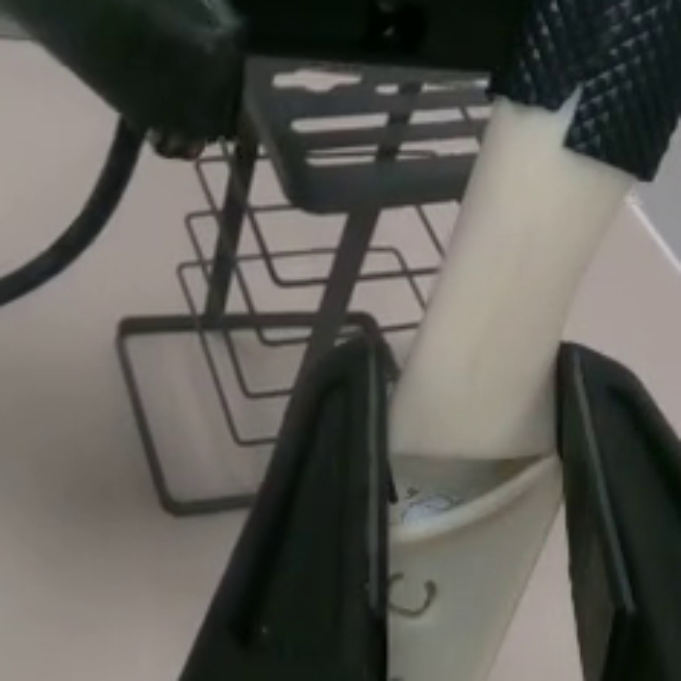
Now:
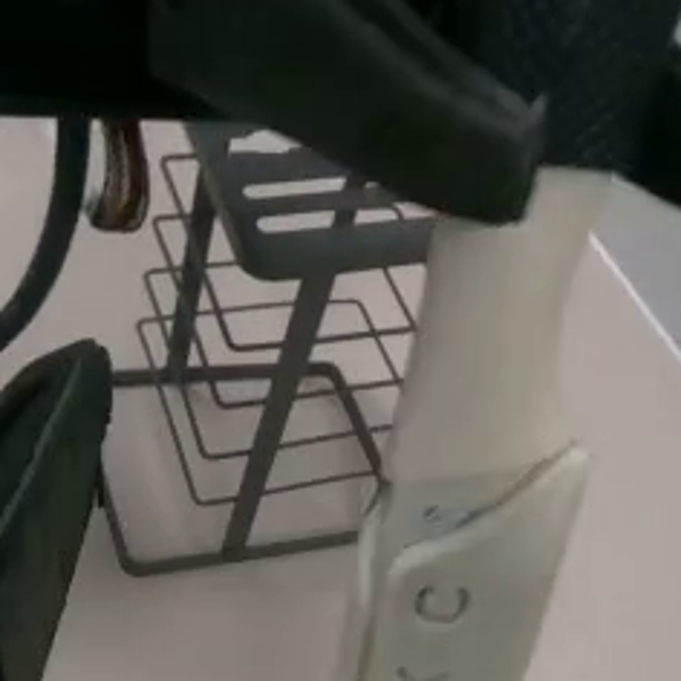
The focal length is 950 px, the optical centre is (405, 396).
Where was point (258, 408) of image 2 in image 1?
[301, 346]
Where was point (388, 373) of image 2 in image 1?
[419, 314]
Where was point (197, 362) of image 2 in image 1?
[241, 306]
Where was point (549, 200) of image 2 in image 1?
moved
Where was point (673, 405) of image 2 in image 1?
out of view
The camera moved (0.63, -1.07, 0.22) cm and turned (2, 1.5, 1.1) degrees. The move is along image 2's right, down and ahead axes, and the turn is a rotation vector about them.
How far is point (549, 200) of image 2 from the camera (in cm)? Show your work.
Match in image 1: it moved, so can't triangulate
Estimated depth ~ 11.3 cm
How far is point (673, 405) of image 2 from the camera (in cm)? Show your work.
Match in image 1: out of view, so can't triangulate
Estimated depth ~ 71.0 cm
